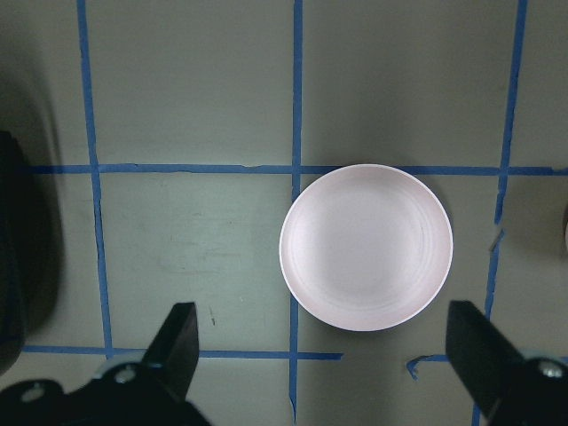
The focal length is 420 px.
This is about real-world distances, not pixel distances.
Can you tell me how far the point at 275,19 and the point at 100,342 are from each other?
0.451 m

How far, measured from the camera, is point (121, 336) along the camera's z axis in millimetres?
534

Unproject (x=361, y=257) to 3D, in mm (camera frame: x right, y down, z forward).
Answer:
(85, 56, 500)

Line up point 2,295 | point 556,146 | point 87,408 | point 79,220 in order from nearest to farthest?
1. point 87,408
2. point 2,295
3. point 556,146
4. point 79,220

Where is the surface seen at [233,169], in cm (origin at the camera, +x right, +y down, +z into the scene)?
(-6.7, -5.0, 48.8)

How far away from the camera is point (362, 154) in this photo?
480 mm

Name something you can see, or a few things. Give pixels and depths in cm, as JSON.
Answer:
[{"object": "plate", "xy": [366, 247], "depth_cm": 49.7}]

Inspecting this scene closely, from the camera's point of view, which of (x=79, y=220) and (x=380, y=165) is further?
(x=79, y=220)

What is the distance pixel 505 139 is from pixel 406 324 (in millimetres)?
249

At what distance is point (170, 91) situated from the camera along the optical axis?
1.551 ft

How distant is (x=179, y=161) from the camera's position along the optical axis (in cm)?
48.8

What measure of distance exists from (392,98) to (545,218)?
0.231 metres

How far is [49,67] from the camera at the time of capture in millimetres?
470

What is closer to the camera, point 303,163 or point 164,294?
point 303,163

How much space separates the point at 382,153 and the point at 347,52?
119 mm

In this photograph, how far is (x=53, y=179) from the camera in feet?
1.626

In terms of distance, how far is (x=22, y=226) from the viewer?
1.666 feet

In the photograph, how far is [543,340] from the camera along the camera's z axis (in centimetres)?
51.8
